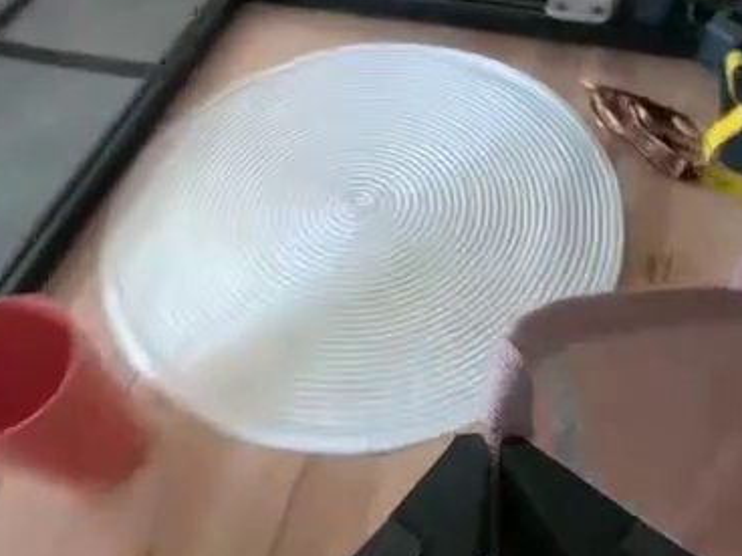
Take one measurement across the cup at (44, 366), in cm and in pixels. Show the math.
True span ≈ 7.8 cm
Opposite edges: (13, 467), (62, 309)
Apparent span = √((62 - 13)² + (467 - 309)²) = 165 px
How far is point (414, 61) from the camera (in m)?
0.552
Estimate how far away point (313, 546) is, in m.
0.355
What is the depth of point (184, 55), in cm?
54.9
